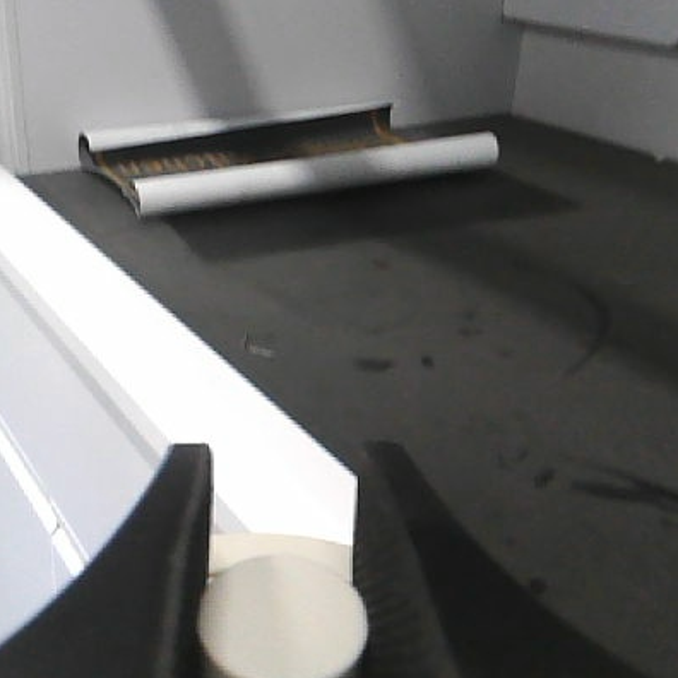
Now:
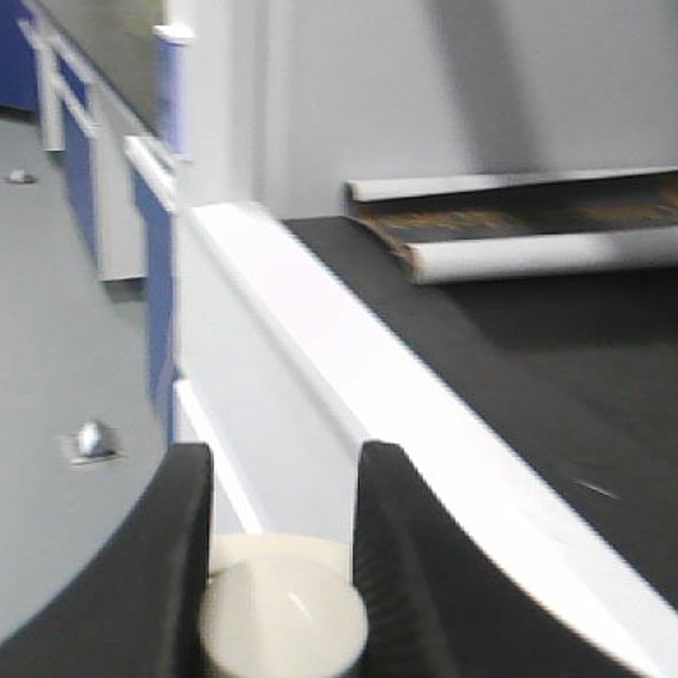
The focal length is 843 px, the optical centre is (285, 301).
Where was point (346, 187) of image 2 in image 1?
[83, 140]
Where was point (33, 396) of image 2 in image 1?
out of view
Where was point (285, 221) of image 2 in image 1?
[21, 176]
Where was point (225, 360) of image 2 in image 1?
out of view
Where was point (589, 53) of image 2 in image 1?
[290, 7]
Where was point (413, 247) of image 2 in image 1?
[132, 184]
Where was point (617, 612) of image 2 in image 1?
[246, 425]
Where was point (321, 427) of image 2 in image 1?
[47, 345]
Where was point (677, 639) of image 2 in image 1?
[286, 436]
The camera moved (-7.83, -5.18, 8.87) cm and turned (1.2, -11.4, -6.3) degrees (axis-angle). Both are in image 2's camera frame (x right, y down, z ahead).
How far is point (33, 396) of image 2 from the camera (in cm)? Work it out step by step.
In image 1: out of view, so can't triangulate
Depth by eye ≈ 206.8 cm
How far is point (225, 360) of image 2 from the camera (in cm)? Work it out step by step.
In image 1: out of view, so can't triangulate
Depth by eye ≈ 79.7 cm
